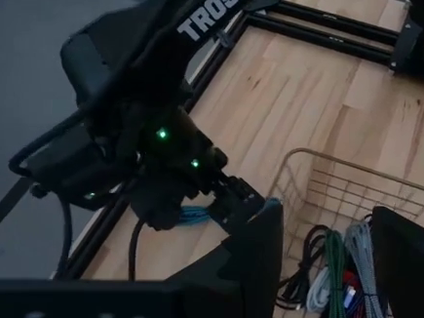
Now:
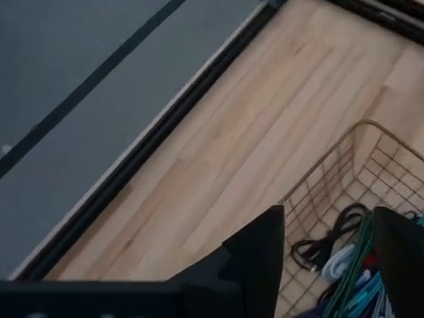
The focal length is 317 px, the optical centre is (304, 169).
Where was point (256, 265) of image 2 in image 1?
on the gripper
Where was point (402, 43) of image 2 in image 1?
[354, 62]
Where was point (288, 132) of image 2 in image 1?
[257, 164]
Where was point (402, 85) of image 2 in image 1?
[360, 102]
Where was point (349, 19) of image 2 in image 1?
[301, 47]
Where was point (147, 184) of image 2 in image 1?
[124, 240]
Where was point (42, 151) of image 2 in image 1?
[15, 221]
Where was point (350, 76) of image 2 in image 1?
[310, 101]
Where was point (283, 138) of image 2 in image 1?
[254, 171]
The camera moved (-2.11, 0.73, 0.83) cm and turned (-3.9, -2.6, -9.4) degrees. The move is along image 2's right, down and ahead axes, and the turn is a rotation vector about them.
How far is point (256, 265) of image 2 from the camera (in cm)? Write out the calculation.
Match in image 1: it moves with the camera, so can't triangulate
Estimated depth: about 6.6 cm
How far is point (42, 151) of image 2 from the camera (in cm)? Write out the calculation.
Match in image 1: (15, 221)
Lens distortion: too large to triangulate
Estimated depth: about 140.0 cm
